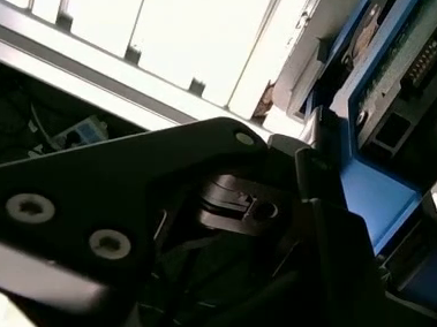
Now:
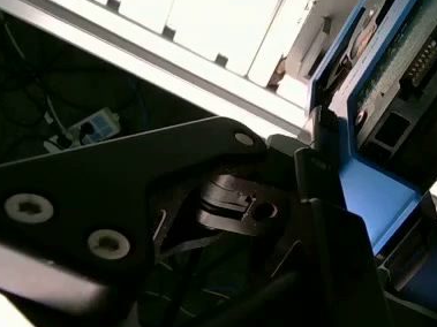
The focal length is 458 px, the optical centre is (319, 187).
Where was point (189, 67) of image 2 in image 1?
[159, 96]
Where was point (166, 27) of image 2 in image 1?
[130, 48]
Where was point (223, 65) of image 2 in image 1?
[199, 93]
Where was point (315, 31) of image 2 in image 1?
[308, 56]
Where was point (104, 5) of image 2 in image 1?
[53, 23]
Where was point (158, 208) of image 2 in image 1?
on the gripper
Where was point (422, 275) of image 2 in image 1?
on the gripper
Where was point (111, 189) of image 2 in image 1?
on the gripper
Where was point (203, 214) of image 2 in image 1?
on the gripper
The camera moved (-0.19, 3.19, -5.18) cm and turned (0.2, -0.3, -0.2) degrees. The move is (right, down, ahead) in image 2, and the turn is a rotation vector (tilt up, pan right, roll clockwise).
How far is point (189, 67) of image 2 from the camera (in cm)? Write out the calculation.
In image 1: (159, 96)
Lens distortion: small
With the camera's turn undone = (159, 96) rotated by (-0.2, 0.3, 0.2) degrees = (162, 97)
Disparity in y = 97 - 67 = 30 px
Pixels from centre = 97 - 187 = -90 px
Depth = (focal length * move down - pixels from centre * move ahead) / disparity = (458 * 3.19 - (-90) * (-5.18)) / 30 = (1461.02 - 466.2) / 30 = 994.82 / 30 = 33.2 cm
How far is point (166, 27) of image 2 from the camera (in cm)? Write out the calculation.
In image 1: (130, 48)
Lens distortion: small
With the camera's turn undone = (130, 48) rotated by (-0.2, 0.3, 0.2) degrees = (133, 49)
Disparity in x = 133 - 166 = -33 px
Pixels from centre = 133 - 319 = -186 px
Depth = (focal length * move right - pixels from centre * move ahead) / disparity = (458 * (-0.19) - (-186) * (-5.18)) / (-33) = (-87.02 - 963.48) / (-33) = -1050.5 / (-33) = 31.8 cm
